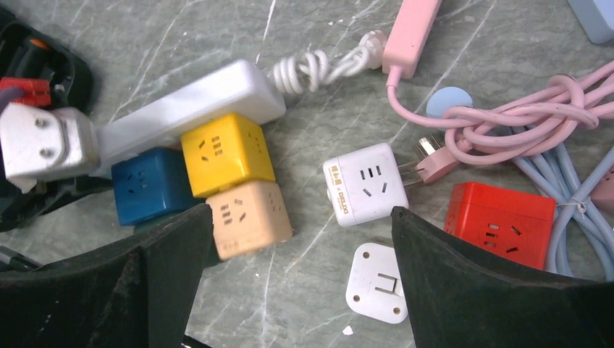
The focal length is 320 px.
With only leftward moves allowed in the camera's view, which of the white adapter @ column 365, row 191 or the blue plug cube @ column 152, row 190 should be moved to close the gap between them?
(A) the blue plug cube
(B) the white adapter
(B)
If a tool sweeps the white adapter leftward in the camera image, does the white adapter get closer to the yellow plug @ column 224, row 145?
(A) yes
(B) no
(A)
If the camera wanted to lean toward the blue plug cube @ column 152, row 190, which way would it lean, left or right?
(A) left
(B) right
(A)
